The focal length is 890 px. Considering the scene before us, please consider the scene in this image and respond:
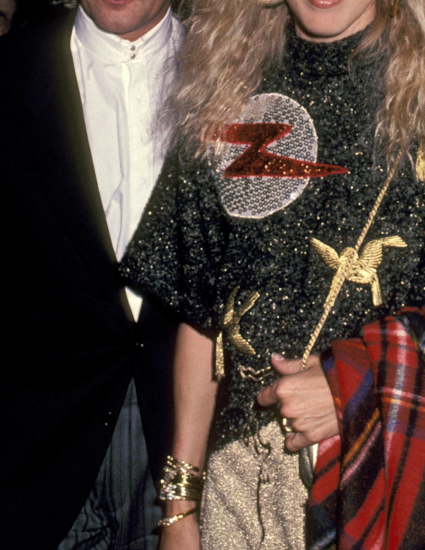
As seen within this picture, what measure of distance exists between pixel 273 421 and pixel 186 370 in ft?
0.69

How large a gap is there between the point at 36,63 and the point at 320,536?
1.04 meters

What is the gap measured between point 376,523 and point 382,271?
1.14 ft

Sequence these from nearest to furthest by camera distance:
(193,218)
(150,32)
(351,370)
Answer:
(351,370)
(193,218)
(150,32)

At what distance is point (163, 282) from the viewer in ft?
4.77

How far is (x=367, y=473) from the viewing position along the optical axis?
1172mm

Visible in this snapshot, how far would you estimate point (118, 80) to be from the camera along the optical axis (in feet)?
5.79

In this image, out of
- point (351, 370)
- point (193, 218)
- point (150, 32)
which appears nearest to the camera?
point (351, 370)

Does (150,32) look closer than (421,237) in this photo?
No

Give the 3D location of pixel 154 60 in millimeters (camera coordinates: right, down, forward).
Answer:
(-114, -425, 1766)

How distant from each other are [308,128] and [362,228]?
0.61 ft

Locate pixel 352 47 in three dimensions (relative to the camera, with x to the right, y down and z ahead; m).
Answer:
(0.21, -0.35, 1.34)

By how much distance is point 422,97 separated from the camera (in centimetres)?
127

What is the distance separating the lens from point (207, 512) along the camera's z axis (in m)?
1.40

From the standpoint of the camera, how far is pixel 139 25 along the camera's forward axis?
175cm

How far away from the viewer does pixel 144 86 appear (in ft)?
5.76

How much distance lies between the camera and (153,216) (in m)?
1.48

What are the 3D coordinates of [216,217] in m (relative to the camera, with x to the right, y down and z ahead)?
(0.01, -0.09, 1.41)

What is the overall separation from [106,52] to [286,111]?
0.53 metres

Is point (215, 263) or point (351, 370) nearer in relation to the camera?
point (351, 370)

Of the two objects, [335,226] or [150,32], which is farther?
[150,32]

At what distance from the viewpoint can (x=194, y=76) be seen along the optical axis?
4.91 ft

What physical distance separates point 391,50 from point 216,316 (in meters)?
0.50
